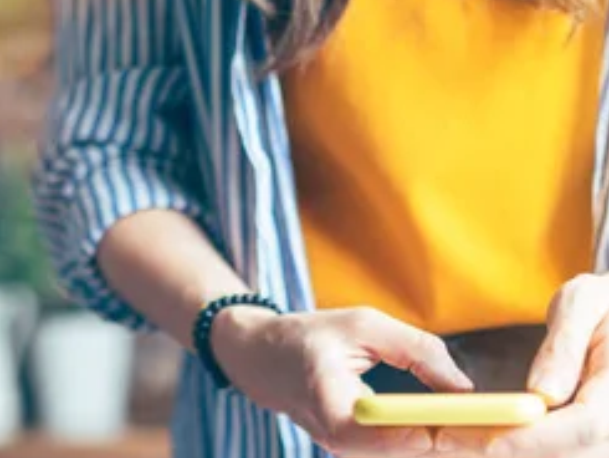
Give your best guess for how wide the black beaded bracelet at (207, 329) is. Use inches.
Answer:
2.1 in or so.
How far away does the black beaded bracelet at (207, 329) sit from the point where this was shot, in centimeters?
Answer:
Close to 170.9 cm.
